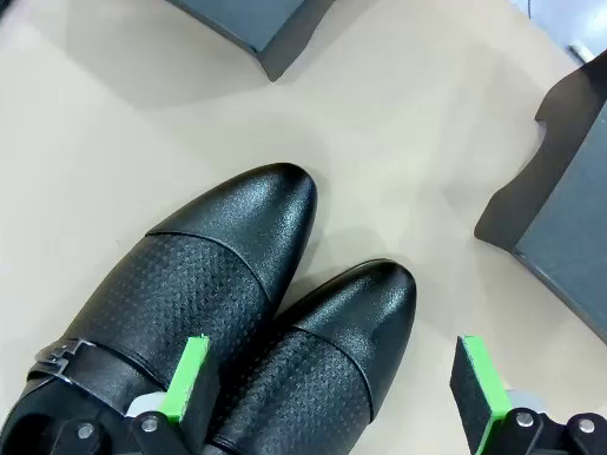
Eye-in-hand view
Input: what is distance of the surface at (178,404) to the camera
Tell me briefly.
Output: 11.0cm, roughly.
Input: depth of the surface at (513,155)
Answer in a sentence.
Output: The surface at (513,155) sits about 29.2cm away.
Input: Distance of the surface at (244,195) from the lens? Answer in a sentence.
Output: I'd estimate 22.5cm.
